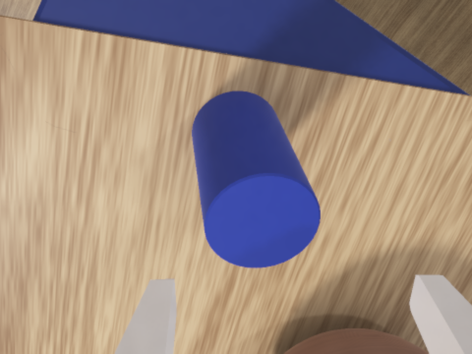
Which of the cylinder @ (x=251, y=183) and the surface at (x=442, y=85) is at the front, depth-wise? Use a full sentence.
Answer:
When the cylinder @ (x=251, y=183) and the surface at (x=442, y=85) are compared by distance to the camera, the closer is the cylinder @ (x=251, y=183).
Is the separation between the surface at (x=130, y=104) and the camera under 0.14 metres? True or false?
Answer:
False.
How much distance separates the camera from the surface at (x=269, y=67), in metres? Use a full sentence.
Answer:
The distance between the lens and the surface at (x=269, y=67) is 0.214 metres.
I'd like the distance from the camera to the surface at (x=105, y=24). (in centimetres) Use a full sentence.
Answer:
The camera is separated from the surface at (x=105, y=24) by 19.7 centimetres.
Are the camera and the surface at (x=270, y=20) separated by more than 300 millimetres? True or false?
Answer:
False.
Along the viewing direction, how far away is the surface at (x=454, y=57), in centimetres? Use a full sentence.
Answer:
Seen from the camera, the surface at (x=454, y=57) lies at a depth of 102.4 centimetres.
